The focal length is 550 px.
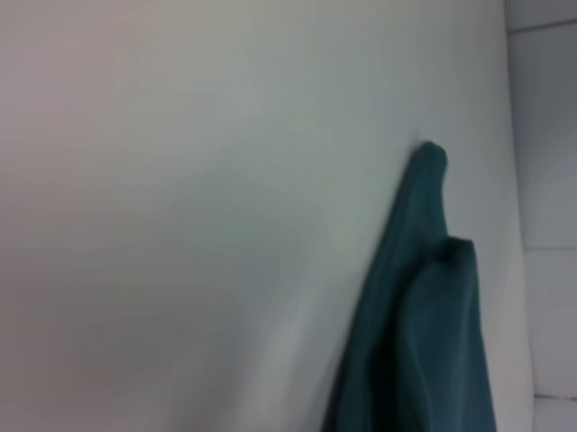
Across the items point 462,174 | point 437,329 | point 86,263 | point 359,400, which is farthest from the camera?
point 462,174

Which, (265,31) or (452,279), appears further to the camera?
(452,279)

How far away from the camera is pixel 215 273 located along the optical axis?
137 mm

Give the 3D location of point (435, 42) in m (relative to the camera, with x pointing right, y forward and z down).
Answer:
(0.109, 0.394, -0.126)

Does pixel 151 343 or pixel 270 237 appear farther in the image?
pixel 270 237

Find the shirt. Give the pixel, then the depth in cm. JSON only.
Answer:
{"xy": [424, 315], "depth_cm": 24.9}

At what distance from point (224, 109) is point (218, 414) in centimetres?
7.8

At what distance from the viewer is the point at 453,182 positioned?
43.7 cm

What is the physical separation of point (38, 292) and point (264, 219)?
7.8 cm

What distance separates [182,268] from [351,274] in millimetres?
113

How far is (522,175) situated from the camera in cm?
90.9

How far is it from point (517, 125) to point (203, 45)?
0.840m

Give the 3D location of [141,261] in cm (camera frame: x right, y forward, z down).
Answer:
(-2.9, 11.3, 0.9)

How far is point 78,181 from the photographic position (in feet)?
0.331

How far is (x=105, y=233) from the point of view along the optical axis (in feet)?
0.343

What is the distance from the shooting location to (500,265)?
27.17 inches

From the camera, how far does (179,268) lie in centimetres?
12.4

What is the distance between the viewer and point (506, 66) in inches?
31.94
